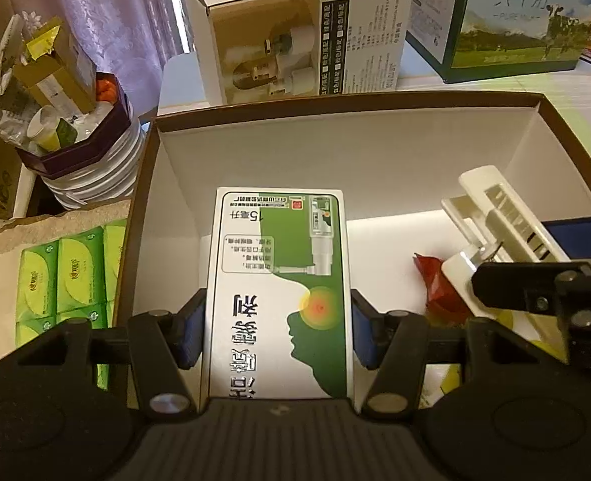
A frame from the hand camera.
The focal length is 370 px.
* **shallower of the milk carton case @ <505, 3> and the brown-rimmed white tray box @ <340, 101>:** The brown-rimmed white tray box.
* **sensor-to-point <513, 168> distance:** 228 millimeters.
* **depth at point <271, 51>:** 257 millimeters.
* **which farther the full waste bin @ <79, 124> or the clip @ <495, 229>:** The full waste bin.
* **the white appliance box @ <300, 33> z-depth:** 252 millimeters.
